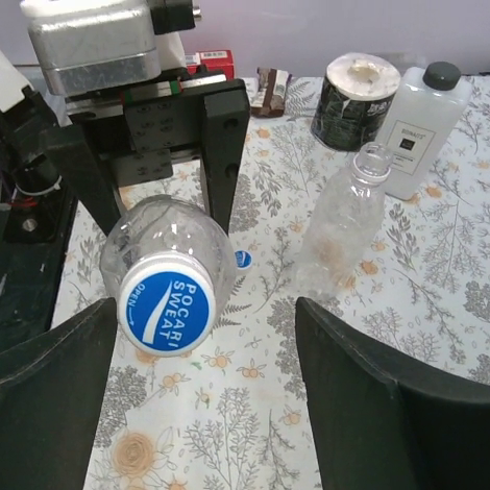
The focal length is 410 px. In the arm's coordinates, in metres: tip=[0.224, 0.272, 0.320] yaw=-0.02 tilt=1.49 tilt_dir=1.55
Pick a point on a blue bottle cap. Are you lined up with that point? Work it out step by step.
Blue bottle cap: pixel (168, 297)
Where the gripper would land if lowered vertically: (205, 307)
Error right in the picture ≈ -0.011 m
Error up in the picture ≈ -0.011 m (measured in the arm's xy plane; from this camera angle, the point appears above the landing spot)
Picture right, in the arm's axes = (cos(yaw), sin(yaw)) = (cos(-0.02), sin(-0.02)) = (1.000, -0.020)
Picture up, in the arm's axes = (-sin(yaw), cos(yaw)) = (0.020, 1.000)
Move = error right × picture right + error up × picture up = -0.011 × (1.000, -0.020) + (-0.011) × (0.020, 1.000) = (-0.011, -0.011) m
New position = tip + move = (0.224, 0.272) + (-0.011, -0.011) = (0.213, 0.261) m
Distance to move = √((-0.011)² + (-0.011)²) = 0.016 m
Lined up (within 0.02 m)? 0.016 < 0.02, so yes
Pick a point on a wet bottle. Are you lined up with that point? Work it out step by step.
Wet bottle: pixel (348, 214)
Where the gripper would land if lowered vertically: (205, 307)
Error right in the picture ≈ 0.124 m
Error up in the picture ≈ 0.167 m
Picture right, in the arm's axes = (cos(yaw), sin(yaw)) = (cos(-0.02), sin(-0.02)) = (1.000, -0.020)
Picture up, in the arm's axes = (-sin(yaw), cos(yaw)) = (0.020, 1.000)
Move = error right × picture right + error up × picture up = 0.124 × (1.000, -0.020) + 0.167 × (0.020, 1.000) = (0.127, 0.165) m
New position = tip + move = (0.224, 0.272) + (0.127, 0.165) = (0.351, 0.437) m
Distance to move = √(0.127² + 0.165²) = 0.208 m
Lined up (within 0.02 m)? 0.208 ≥ 0.02, so no
